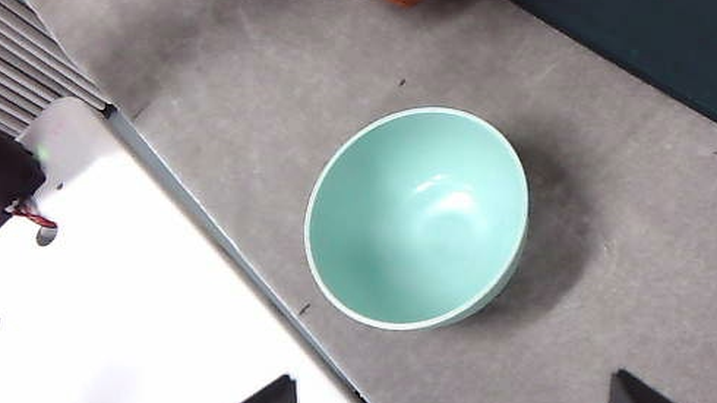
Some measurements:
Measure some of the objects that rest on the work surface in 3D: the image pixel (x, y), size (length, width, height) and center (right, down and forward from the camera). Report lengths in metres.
- mint green bowl: [417, 220], [0.115, 0.114, 0.056], [0.039, 0.015, 0.355] m

